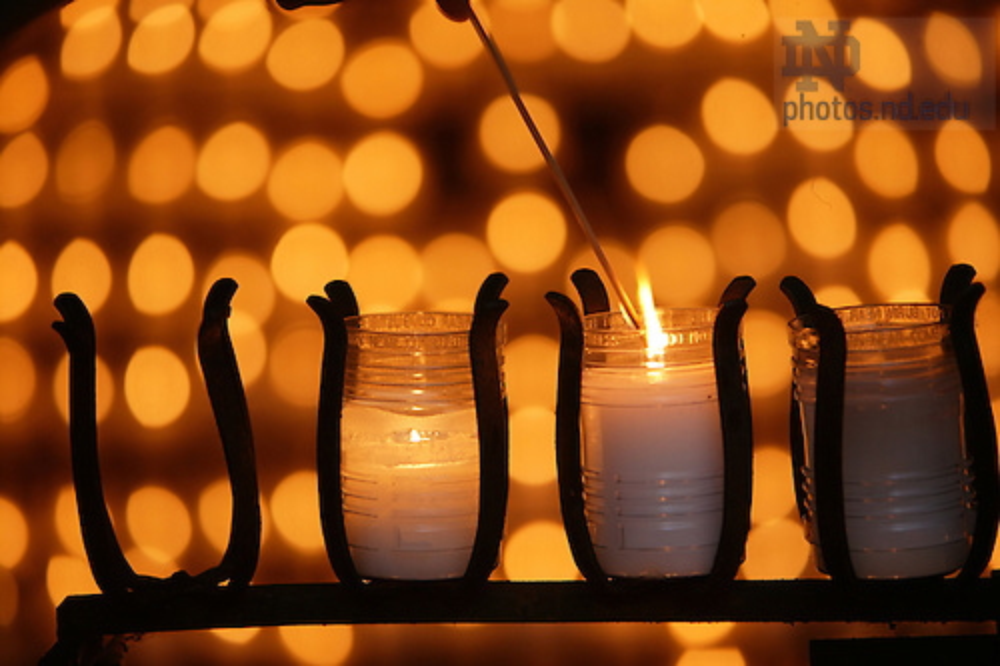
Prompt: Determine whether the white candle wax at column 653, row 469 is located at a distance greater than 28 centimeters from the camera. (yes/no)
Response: yes

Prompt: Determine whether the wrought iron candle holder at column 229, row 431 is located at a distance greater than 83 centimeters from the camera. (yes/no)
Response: no

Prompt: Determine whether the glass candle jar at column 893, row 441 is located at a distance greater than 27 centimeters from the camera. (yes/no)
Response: yes

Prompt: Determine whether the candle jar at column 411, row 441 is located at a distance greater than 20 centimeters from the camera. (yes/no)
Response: yes

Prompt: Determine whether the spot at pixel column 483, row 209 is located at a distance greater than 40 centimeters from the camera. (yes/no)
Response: yes

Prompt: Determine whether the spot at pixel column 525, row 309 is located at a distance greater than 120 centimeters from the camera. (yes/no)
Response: no

